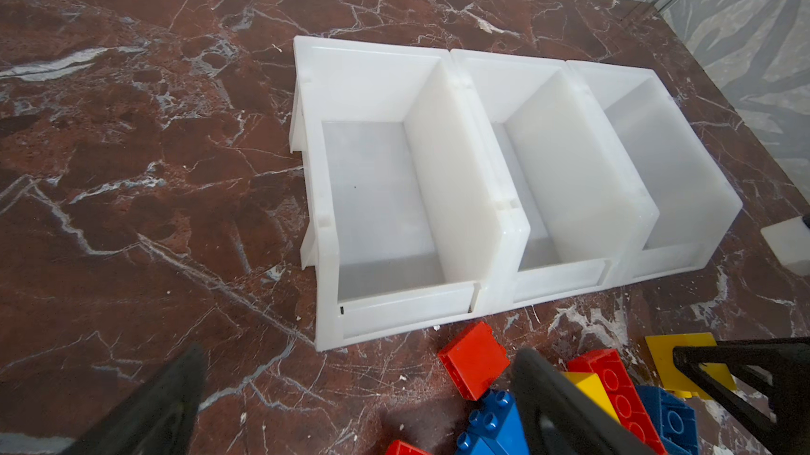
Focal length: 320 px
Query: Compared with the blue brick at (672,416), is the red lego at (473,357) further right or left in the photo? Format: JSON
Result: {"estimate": "left"}
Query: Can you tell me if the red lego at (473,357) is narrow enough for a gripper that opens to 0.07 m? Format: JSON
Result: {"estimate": true}
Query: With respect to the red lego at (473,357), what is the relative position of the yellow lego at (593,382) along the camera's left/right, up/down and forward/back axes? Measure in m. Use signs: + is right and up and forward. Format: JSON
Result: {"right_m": 0.082, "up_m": -0.016, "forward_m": -0.001}
